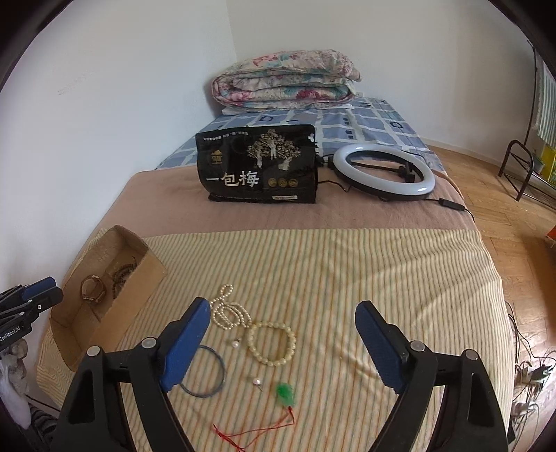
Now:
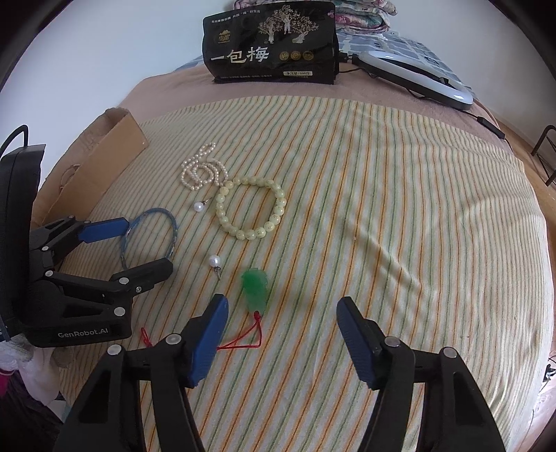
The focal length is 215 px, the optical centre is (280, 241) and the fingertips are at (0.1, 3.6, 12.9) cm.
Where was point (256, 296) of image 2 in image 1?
[287, 398]
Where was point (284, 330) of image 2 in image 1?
[306, 412]
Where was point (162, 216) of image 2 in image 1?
[205, 351]
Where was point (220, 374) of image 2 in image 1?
[272, 442]
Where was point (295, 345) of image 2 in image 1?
[313, 419]
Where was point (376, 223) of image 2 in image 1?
[353, 344]
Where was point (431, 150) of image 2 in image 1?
[394, 269]
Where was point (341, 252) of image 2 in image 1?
[333, 366]
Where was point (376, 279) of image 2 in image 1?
[355, 377]
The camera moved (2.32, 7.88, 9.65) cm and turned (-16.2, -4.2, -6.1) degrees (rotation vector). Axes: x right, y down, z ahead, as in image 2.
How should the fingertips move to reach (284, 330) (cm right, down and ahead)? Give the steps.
Same point in image 1: (306, 412)
Lens distortion: large, but it mostly cancels out here
Without the rotation = (306, 412) rotated by (16.2, 4.2, 6.1) degrees = (304, 332)
Disparity in x = 304 - 284 = 20 px
Pixels from centre = 304 - 280 = 24 px
Depth = (focal length * move right - pixels from centre * move ahead) / disparity = (215 * 2.32 - 24 * 9.65) / 20 = (498.8 - 231.6) / 20 = 267.2 / 20 = 13.4 cm
Right of the camera ≈ 0.2 cm
Down from the camera ≈ 5.9 cm
Offset = (right, down, depth) - fingertips = (0.2, 5.9, 13.4) - (0.1, 3.6, 12.9) = (0.1, 2.3, 0.5) cm
Would closing now pinch that exact spot? no
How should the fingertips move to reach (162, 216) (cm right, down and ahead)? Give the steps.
Same point in image 1: (205, 351)
Lens distortion: large, but it mostly cancels out here
Without the rotation = (205, 351) rotated by (16.2, 4.2, 6.1) degrees = (221, 274)
Disparity in x = 221 - 162 = 59 px
Pixels from centre = 221 - 280 = -59 px
Depth = (focal length * move right - pixels from centre * move ahead) / disparity = (215 * 2.32 - (-59) * 9.65) / 59 = (498.8 - (-569.35)) / 59 = 1068.15 / 59 = 18.1 cm
Right of the camera ≈ -11.3 cm
Down from the camera ≈ -2.4 cm
Offset = (right, down, depth) - fingertips = (-11.3, -2.4, 18.1) - (0.1, 3.6, 12.9) = (-11.4, -6.0, 5.2) cm
Would closing now pinch that exact spot? no
